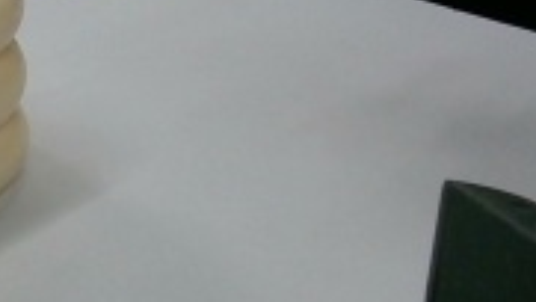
What's the distance from my viewpoint to the surface at (135,300)? Give it in m. Just the number. 0.239
Are the camera and the surface at (25,40) separated by more than 0.99 metres? Yes or no? No.
I need to know which is nearer the camera, the surface at (365,181) or the surface at (288,96). surface at (365,181)
The surface at (350,265) nearer to the lens than the surface at (430,78)? Yes or no? Yes.
How far is the surface at (359,81) from me, looking through this camera? Give it in m. Just the number. 0.441
